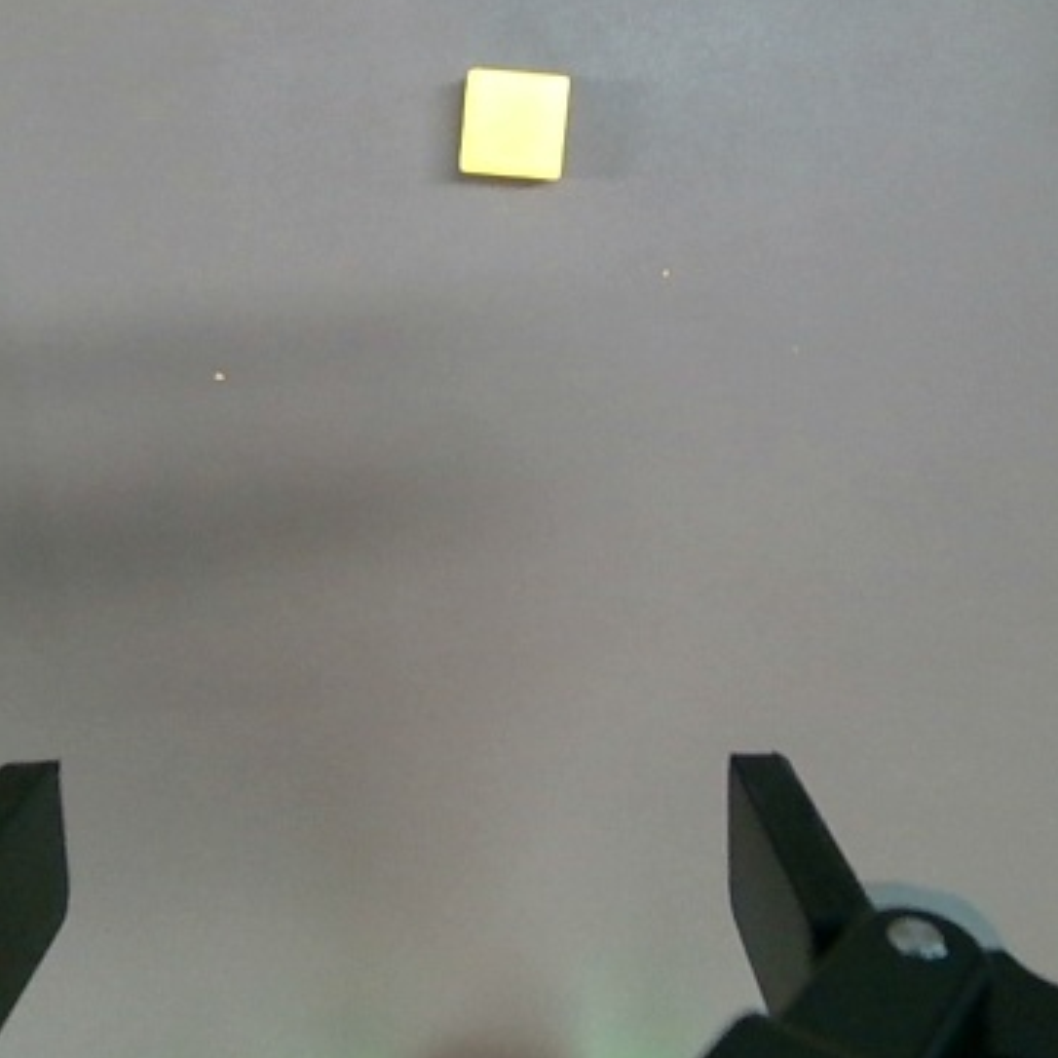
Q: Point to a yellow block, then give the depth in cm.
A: (518, 121), 54.3 cm
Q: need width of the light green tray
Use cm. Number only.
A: Not visible
